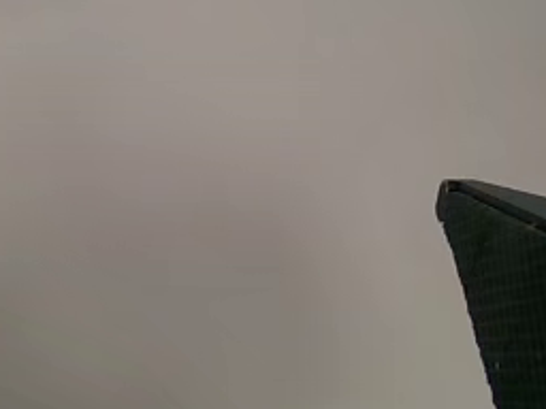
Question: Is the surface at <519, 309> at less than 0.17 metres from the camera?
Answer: Yes.

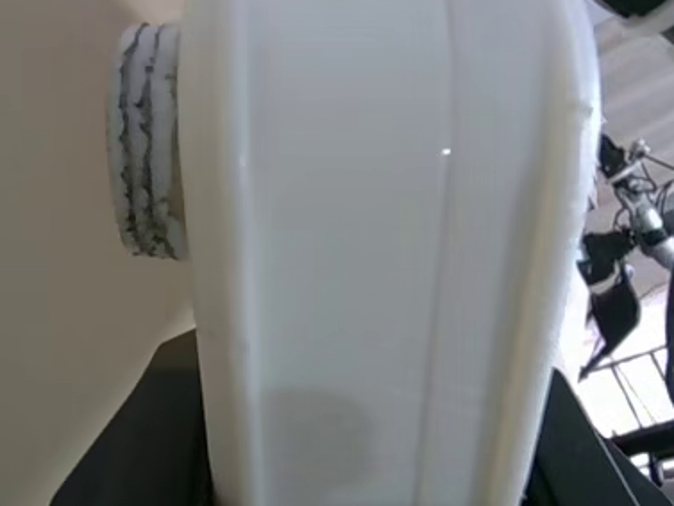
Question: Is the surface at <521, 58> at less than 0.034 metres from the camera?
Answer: No.

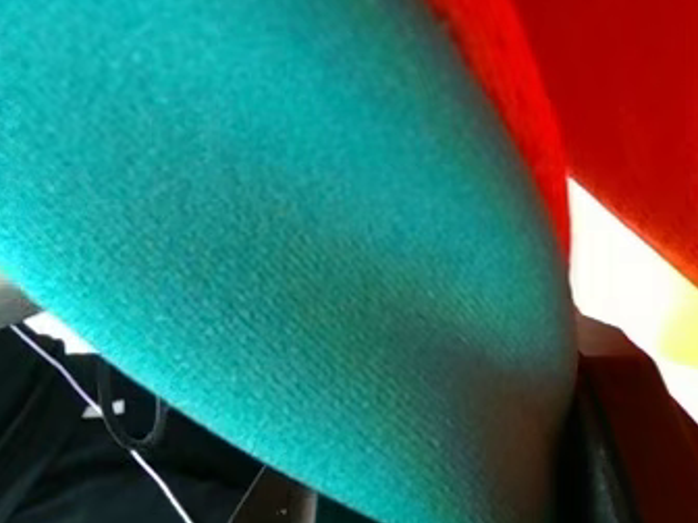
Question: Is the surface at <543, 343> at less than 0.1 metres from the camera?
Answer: Yes.

